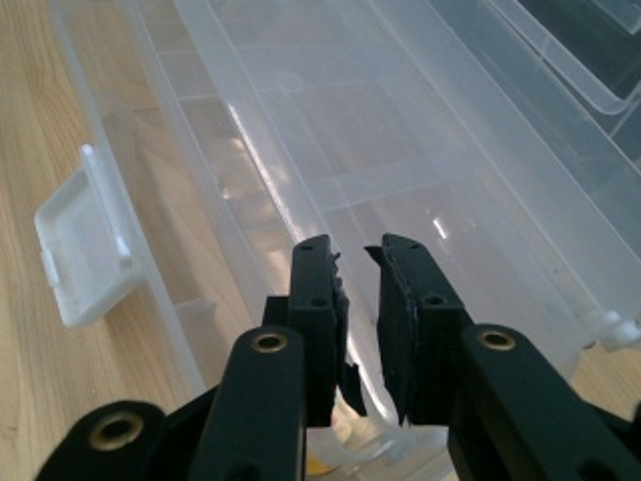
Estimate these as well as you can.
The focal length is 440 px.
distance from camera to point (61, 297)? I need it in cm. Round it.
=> About 20 cm.
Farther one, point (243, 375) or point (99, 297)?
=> Point (99, 297) is the farther one.
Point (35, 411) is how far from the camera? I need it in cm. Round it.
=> Close to 22 cm.
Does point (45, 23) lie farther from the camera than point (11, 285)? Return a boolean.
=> True
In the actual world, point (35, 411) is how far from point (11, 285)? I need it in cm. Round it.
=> 8 cm
